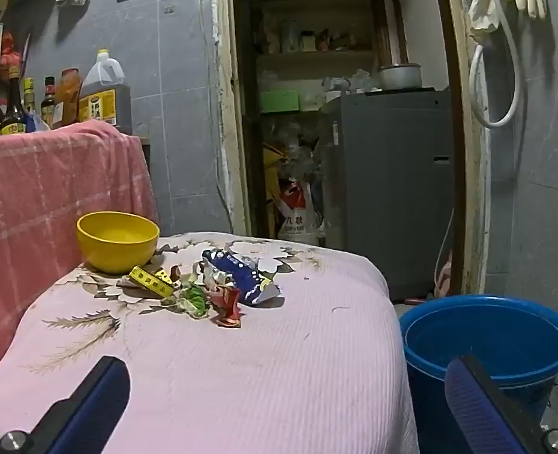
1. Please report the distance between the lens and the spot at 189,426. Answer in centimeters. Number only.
22.9
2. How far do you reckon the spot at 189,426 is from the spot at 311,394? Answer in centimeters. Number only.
10.0
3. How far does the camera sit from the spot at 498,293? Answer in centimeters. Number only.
103.7
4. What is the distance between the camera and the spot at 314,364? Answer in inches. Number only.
12.2
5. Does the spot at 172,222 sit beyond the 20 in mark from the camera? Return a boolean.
true
